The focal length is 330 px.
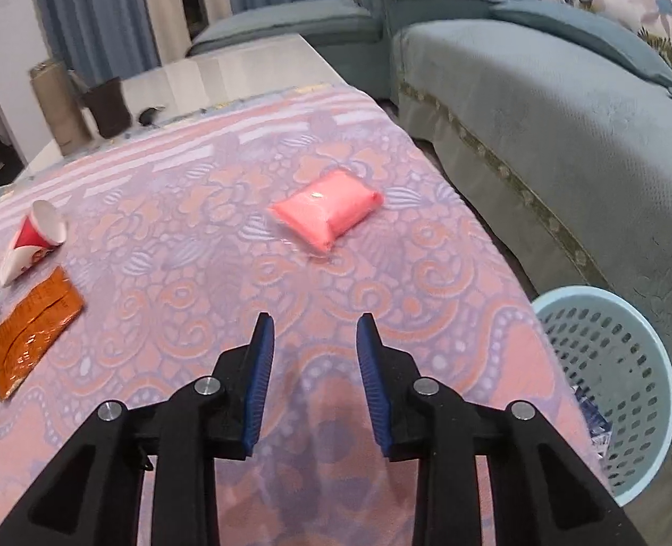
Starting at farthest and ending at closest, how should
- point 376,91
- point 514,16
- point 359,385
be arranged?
1. point 376,91
2. point 514,16
3. point 359,385

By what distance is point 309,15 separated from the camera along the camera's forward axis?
93.5cm

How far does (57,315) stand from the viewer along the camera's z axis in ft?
0.56

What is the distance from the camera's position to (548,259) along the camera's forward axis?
500mm

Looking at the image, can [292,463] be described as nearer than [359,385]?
Yes

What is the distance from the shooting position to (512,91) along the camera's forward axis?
457mm

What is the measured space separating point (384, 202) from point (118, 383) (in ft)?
0.67

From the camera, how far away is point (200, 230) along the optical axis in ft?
0.73

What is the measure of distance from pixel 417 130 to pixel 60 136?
0.94 metres

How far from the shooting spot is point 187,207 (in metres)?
0.24

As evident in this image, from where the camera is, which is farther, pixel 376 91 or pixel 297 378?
pixel 376 91

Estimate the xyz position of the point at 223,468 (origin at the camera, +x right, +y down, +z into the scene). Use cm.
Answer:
(-4.8, 8.7, 12.0)

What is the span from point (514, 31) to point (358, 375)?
926 millimetres

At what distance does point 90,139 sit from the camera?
418 mm

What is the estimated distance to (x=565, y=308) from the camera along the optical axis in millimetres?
331

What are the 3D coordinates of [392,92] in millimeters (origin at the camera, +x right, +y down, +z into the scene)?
(221, -677, 1094)

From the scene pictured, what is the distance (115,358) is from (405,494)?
0.17 meters

